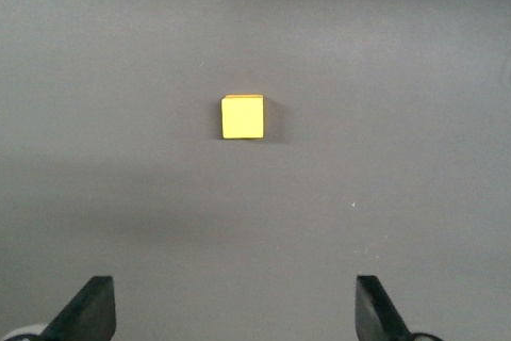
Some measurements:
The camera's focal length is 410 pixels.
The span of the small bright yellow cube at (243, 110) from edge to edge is 5 cm.
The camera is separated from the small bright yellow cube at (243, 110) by 50 cm.
